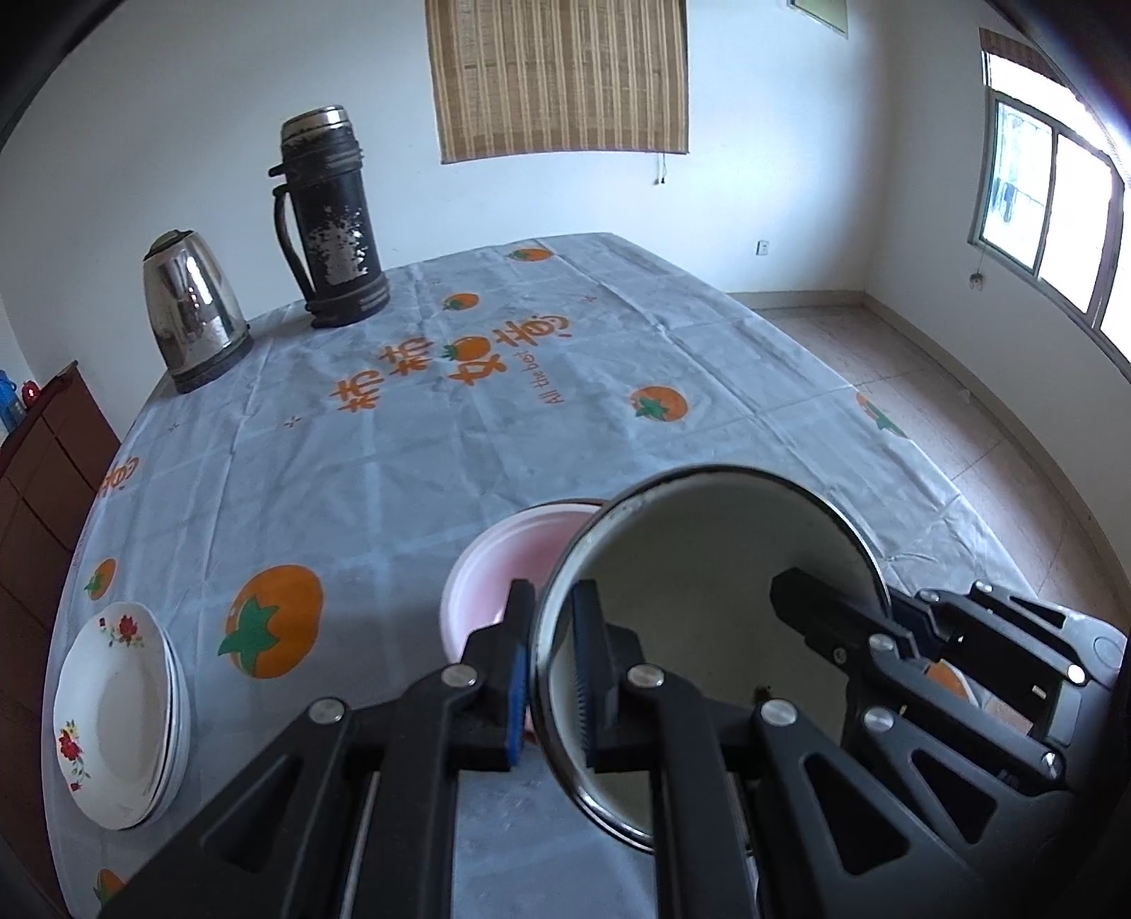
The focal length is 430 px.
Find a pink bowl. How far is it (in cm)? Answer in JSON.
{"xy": [524, 543], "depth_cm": 21.5}
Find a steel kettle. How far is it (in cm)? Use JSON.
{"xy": [198, 324], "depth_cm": 45.2}
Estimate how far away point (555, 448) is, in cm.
34.7
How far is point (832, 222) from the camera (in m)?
2.044
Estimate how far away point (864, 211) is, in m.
2.004
